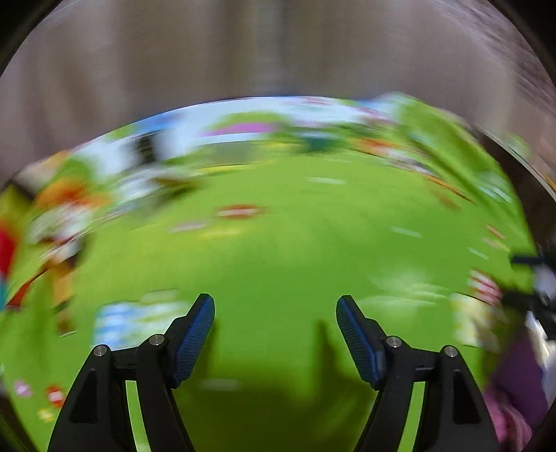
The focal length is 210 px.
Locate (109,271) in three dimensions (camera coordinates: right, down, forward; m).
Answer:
(-0.179, 0.034, 0.180)

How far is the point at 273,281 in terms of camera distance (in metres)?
0.176

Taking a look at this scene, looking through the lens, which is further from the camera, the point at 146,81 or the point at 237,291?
the point at 146,81

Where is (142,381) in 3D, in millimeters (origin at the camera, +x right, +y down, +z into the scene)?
(-44, 47, 49)

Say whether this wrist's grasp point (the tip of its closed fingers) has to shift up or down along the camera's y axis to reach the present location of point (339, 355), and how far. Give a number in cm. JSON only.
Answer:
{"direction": "down", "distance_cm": 4.7}

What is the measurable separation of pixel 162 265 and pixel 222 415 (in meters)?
0.143

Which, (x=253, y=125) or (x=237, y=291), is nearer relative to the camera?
(x=237, y=291)

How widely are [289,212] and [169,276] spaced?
0.466 feet

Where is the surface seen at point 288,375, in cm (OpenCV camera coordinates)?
(0.9, 9.1, 12.3)

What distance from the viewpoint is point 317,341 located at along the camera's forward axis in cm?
13.9

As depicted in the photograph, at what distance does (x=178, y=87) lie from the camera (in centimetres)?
35.6

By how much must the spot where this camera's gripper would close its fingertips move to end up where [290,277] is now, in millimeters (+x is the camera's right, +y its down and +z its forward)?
(13, -3, 48)

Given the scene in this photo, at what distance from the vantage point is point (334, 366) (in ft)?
0.411

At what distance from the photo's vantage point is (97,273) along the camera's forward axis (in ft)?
0.581

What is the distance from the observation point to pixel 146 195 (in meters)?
0.268

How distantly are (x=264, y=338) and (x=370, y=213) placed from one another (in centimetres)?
18.2

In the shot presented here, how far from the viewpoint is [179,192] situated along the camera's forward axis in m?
0.272

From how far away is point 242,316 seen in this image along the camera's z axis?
0.153m

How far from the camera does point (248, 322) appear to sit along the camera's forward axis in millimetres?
150

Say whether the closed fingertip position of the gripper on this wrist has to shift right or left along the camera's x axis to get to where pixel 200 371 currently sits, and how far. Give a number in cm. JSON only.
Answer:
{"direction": "left", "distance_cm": 5.1}

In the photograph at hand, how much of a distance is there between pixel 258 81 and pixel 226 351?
0.548 metres

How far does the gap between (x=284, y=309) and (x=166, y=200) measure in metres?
0.214

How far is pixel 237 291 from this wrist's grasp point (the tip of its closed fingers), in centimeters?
4.9

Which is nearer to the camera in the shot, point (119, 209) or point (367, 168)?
point (119, 209)

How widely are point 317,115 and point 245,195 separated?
0.359 m

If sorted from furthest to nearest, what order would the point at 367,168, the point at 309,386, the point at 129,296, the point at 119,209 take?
the point at 367,168
the point at 119,209
the point at 129,296
the point at 309,386

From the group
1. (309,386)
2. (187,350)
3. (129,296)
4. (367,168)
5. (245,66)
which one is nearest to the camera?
(187,350)
